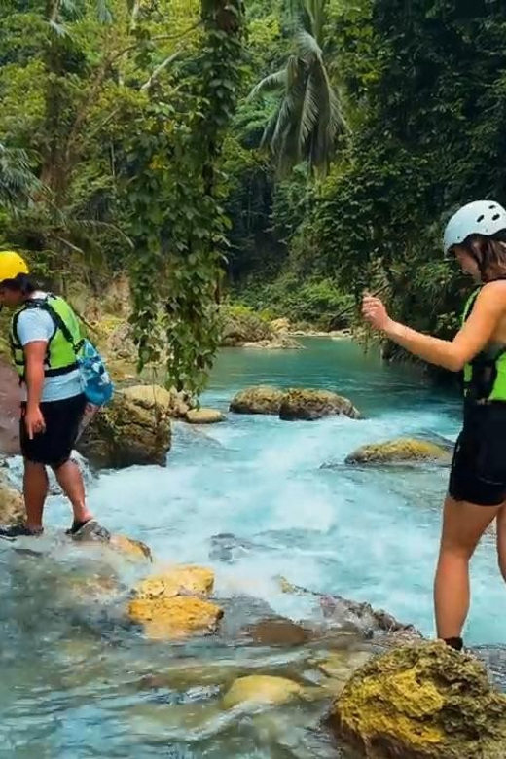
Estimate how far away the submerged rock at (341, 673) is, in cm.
356.2
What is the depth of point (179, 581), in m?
4.66
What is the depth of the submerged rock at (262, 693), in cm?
324.8
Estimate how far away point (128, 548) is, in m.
5.30
